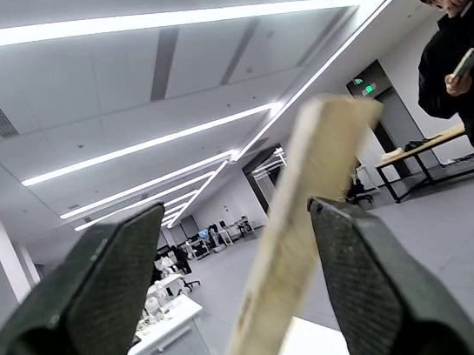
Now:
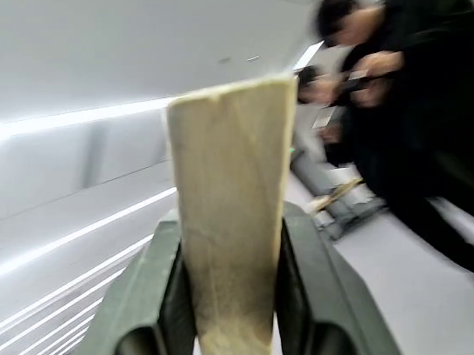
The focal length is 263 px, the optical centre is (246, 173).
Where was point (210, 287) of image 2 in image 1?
moved
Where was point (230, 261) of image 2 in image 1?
moved
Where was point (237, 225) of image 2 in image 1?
moved
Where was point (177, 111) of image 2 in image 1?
moved
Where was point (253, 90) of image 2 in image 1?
moved
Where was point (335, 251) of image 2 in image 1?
on the gripper
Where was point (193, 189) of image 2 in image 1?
moved
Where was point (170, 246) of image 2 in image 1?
on the gripper
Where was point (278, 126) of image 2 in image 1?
moved
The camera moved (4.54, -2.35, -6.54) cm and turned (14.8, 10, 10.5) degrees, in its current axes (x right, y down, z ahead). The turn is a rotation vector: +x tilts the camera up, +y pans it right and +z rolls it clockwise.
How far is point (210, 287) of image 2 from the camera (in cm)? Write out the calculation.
Match in image 1: it moved, so can't triangulate
Depth by eye: about 6.8 cm
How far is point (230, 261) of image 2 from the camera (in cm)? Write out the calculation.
Match in image 1: it moved, so can't triangulate
Depth by eye: about 6.5 cm
